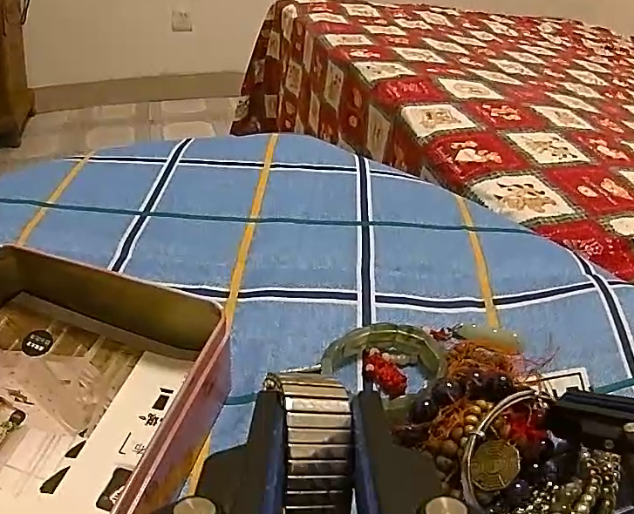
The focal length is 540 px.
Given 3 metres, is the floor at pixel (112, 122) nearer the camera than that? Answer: Yes.
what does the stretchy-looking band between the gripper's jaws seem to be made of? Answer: shiny metal links
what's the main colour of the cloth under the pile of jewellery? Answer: it's mostly light blue.
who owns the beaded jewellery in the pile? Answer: i can't tell from the photo who it belongs to.
